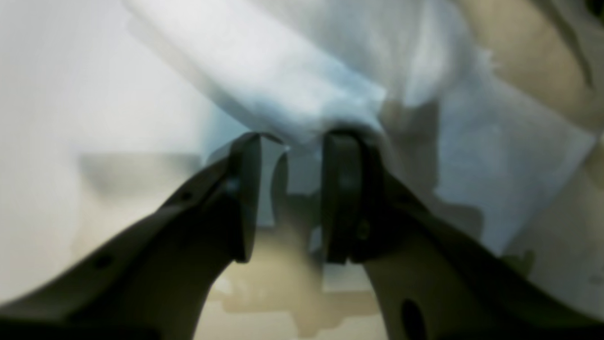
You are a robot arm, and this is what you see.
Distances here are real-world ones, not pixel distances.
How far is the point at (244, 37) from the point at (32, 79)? 8.0 centimetres
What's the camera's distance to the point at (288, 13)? 10.7 centimetres
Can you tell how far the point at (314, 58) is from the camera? 11.1 centimetres
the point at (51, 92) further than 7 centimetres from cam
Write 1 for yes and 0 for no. 1
